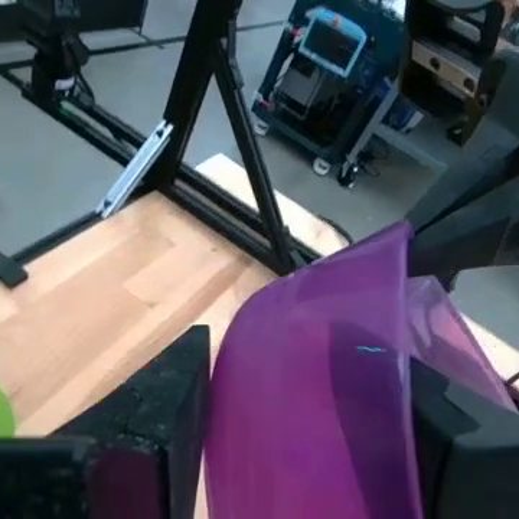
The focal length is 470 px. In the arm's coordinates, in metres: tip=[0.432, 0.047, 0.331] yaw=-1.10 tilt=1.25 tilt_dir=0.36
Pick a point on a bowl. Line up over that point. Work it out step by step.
Bowl: pixel (335, 362)
Where the gripper would land: below the picture
Error right in the picture ≈ 0.003 m
Error up in the picture ≈ -0.021 m (measured parallel to the ground, though from here the point appears above the landing spot)
Picture right, in the arm's axes = (cos(yaw), sin(yaw)) = (cos(-1.10), sin(-1.10)) = (0.454, -0.891)
Picture up, in the arm's axes = (-sin(yaw), cos(yaw)) = (0.891, 0.454)
Move = error right · picture right + error up · picture up = 0.003 · (0.454, -0.891) + (-0.021) · (0.891, 0.454) = (-0.017, -0.012) m
New position = tip + move = (0.432, 0.047) + (-0.017, -0.012) = (0.415, 0.035) m
Length of the move = √((-0.017)² + (-0.012)²) = 0.021 m
Lined up already (within 0.02 m)? 0.021 ≥ 0.02, so no
